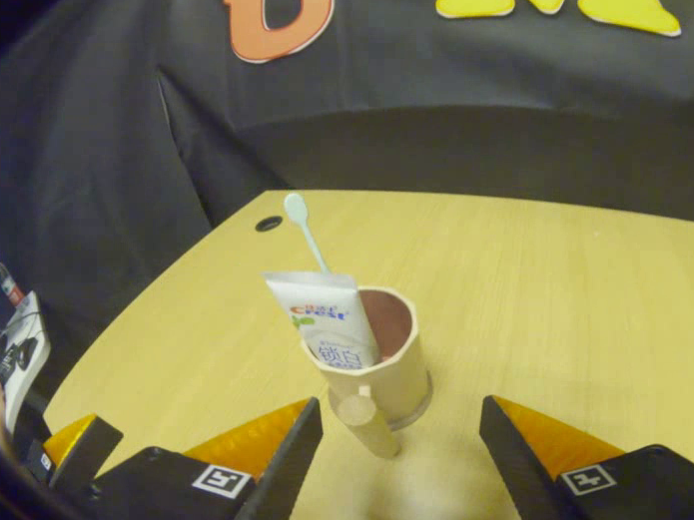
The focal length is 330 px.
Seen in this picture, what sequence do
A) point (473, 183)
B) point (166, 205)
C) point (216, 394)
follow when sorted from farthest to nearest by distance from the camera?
1. point (166, 205)
2. point (473, 183)
3. point (216, 394)

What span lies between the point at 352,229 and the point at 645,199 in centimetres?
47.5

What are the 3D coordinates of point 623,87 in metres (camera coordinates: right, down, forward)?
(0.325, -0.254, 0.224)

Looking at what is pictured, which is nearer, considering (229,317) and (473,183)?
(229,317)

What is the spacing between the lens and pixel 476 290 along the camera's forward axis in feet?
1.144

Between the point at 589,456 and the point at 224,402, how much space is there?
1.073 feet

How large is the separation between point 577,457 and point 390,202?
0.537 metres

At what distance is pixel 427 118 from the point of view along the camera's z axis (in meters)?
0.418

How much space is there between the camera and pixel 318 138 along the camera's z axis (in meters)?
0.535

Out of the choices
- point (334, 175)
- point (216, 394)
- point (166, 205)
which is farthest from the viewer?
point (166, 205)

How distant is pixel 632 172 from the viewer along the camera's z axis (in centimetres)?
29.6

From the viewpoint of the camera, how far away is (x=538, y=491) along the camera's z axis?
0.057 m

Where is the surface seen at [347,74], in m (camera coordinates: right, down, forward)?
(-0.013, -0.327, 0.422)

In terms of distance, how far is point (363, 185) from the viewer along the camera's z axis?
591mm

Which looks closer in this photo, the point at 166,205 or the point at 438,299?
the point at 438,299

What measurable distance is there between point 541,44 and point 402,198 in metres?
0.385

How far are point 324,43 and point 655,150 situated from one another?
52.4 centimetres

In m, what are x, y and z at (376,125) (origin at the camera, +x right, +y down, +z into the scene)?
(0.040, -0.245, 0.470)

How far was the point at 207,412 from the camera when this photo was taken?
28.5cm

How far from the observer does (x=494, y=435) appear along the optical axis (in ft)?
0.359

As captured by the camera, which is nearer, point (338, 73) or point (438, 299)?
point (438, 299)

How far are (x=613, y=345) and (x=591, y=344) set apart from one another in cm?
2.6

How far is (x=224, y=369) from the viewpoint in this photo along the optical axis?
330 millimetres
